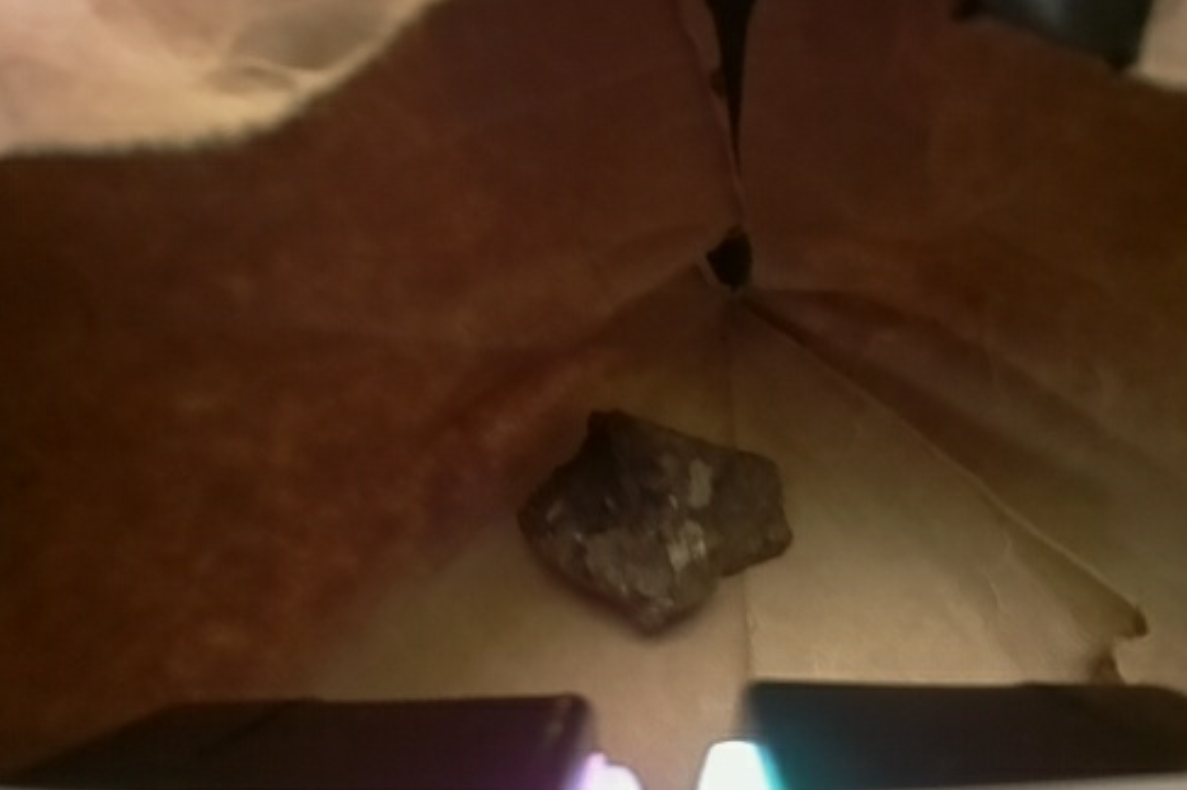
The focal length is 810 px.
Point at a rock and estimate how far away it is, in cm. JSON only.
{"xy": [660, 511], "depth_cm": 12.9}
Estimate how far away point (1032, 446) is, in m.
0.129
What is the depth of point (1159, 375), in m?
0.114
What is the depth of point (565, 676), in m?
0.129
